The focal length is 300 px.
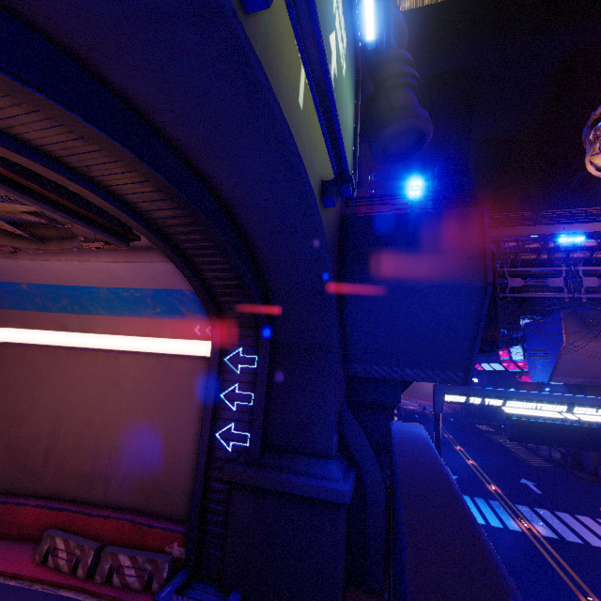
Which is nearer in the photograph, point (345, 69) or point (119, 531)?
point (345, 69)

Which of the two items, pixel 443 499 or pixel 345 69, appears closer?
pixel 443 499

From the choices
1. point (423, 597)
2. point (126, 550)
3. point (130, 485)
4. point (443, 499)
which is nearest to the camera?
point (423, 597)

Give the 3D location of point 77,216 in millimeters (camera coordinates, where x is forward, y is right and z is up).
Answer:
(7543, -5598, 2110)

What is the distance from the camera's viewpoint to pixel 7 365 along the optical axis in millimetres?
14062

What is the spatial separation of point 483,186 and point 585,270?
2495 inches

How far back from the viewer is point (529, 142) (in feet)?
246

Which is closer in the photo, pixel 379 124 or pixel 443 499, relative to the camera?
pixel 443 499

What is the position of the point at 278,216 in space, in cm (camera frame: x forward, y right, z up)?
(838, -62, 234)

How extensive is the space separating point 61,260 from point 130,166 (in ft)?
27.4

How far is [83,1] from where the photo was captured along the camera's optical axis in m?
3.47

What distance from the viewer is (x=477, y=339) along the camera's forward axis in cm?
1102

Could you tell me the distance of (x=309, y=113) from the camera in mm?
6941

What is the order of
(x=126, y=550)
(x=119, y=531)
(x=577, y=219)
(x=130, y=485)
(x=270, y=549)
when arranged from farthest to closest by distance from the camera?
(x=577, y=219), (x=130, y=485), (x=119, y=531), (x=126, y=550), (x=270, y=549)

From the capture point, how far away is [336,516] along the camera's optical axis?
9539 mm

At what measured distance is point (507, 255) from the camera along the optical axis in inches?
988

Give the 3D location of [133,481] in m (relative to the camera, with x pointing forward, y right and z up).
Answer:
(12.56, -6.97, -7.56)

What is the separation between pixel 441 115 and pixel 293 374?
248ft

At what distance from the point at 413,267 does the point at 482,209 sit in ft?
9.89

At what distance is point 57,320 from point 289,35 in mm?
14993

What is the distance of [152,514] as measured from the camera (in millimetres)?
12117

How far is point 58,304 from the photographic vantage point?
13648mm

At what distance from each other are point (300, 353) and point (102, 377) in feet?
30.8
